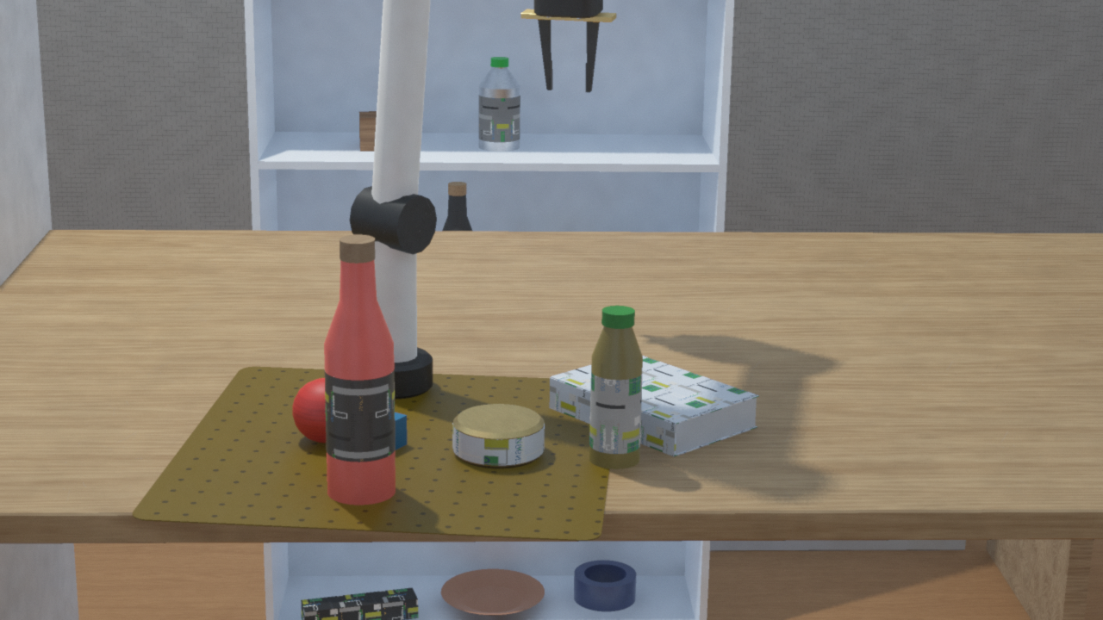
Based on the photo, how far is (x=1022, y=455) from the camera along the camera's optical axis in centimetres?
170.5

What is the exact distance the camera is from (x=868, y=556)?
11.347ft

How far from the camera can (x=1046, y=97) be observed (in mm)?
4698

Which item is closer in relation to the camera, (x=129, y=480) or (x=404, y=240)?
(x=129, y=480)

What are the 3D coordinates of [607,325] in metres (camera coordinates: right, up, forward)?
(0.051, -0.014, 1.625)

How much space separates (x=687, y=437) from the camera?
1694 millimetres

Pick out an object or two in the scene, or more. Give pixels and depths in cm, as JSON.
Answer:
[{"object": "book", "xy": [668, 406], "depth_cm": 171.7}, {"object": "bottle", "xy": [616, 392], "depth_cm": 163.1}]

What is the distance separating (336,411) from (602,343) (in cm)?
25.2

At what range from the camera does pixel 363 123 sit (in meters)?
2.911

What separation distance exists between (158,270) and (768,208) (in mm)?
2726

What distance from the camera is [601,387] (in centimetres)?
163.5

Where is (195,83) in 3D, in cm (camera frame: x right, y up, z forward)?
(-91.2, 57.9, 461.3)

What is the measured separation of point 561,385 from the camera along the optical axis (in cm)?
178.4

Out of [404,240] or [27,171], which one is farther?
[27,171]

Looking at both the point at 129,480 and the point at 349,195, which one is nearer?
the point at 129,480

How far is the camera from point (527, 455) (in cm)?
165.2

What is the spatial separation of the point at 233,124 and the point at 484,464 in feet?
10.361

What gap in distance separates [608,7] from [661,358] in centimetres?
120.1
